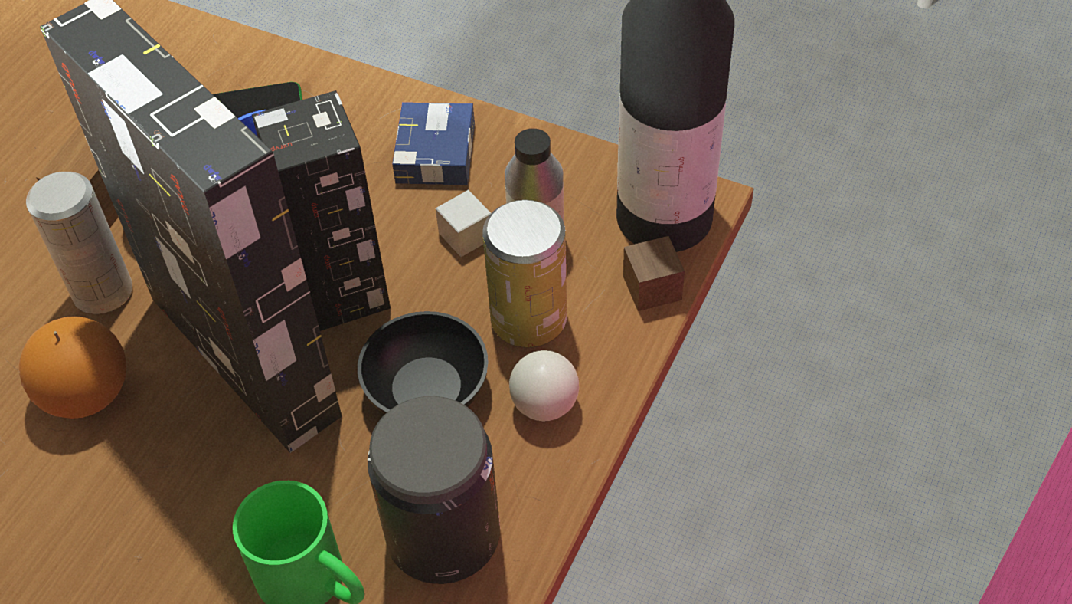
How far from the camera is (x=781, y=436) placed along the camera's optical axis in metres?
2.143

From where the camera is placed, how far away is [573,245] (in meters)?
1.238

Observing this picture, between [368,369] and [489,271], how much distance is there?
0.429ft

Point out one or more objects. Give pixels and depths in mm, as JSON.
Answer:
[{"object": "box", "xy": [328, 206], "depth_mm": 1074}]

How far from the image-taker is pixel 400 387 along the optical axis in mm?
1145

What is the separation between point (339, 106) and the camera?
106.4cm

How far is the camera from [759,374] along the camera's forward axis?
221.5cm

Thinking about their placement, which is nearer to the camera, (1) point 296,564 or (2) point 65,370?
(1) point 296,564

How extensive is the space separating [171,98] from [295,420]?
0.965 ft

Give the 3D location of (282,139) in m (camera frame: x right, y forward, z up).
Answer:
(-0.193, 1.045, 0.124)

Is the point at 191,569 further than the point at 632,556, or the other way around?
the point at 632,556

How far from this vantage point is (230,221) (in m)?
0.896

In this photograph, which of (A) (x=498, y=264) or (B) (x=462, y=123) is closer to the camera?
(A) (x=498, y=264)

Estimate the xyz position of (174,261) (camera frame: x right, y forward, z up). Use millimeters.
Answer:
(-276, 1050, 31)

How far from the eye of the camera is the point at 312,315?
3.346 ft

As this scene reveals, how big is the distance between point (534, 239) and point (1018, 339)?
4.608 feet

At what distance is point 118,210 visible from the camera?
110.8 cm

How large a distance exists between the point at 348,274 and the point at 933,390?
4.327 ft
